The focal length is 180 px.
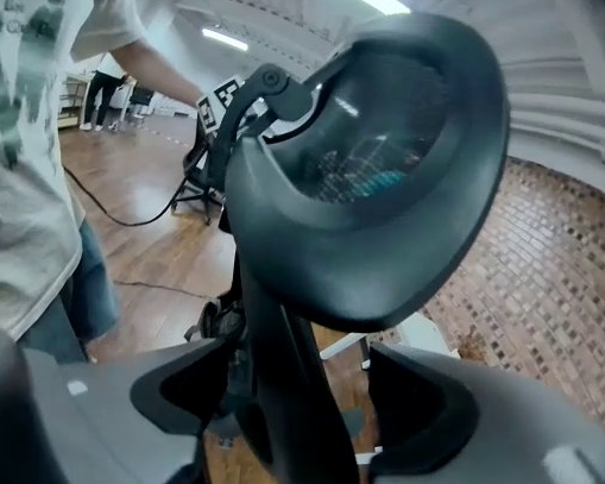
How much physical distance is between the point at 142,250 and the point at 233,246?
0.792 m

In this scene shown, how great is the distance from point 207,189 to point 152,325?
1301mm

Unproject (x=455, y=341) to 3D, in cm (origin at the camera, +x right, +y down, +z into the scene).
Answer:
(107.8, 68.0, 91.6)

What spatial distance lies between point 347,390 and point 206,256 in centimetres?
159.6

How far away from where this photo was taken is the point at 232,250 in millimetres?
1594

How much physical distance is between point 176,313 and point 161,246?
0.564m

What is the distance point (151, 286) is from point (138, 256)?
0.873 ft

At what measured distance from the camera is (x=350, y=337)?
3.684 ft

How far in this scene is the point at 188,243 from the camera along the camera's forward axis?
4.367 feet

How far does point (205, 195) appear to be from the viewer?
5.485ft

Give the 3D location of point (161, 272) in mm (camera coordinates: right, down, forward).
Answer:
(-946, 196, 998)

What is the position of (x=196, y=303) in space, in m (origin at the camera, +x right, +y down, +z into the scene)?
(-0.683, 0.394, 1.012)

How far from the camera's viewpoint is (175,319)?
852 mm

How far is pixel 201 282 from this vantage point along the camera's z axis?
115.1 cm

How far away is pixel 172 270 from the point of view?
1070mm

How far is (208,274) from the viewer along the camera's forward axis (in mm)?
1240

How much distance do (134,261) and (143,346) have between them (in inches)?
23.21

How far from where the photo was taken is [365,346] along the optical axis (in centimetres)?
159.0

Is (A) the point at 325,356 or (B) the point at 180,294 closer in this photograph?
(B) the point at 180,294
